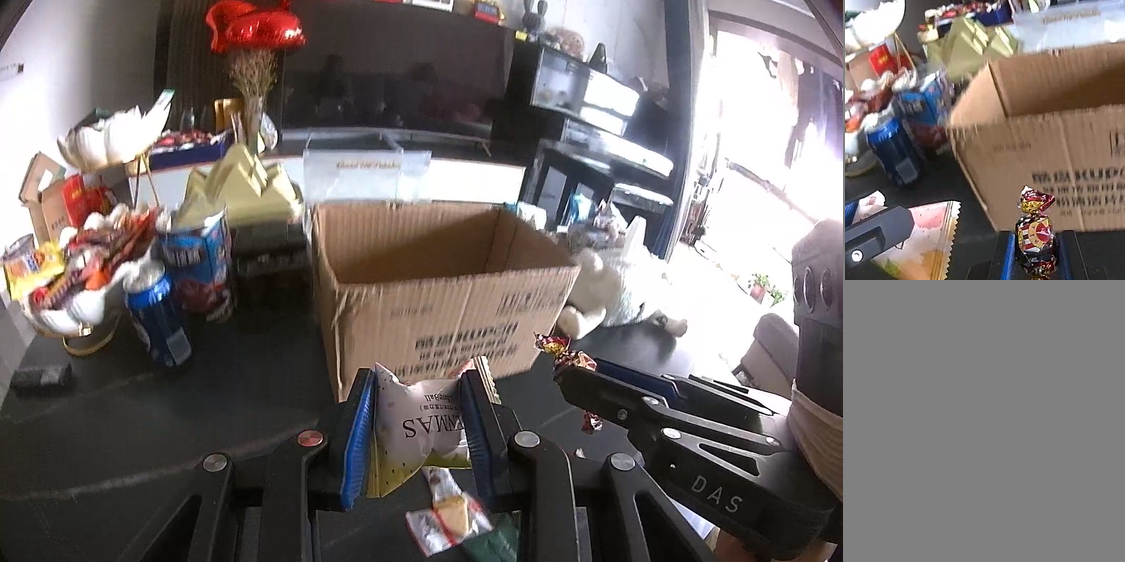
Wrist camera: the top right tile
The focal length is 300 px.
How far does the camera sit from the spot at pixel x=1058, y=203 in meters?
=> About 0.269 m
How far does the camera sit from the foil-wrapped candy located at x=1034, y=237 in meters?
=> About 0.112 m
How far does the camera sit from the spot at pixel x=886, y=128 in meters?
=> About 0.429 m
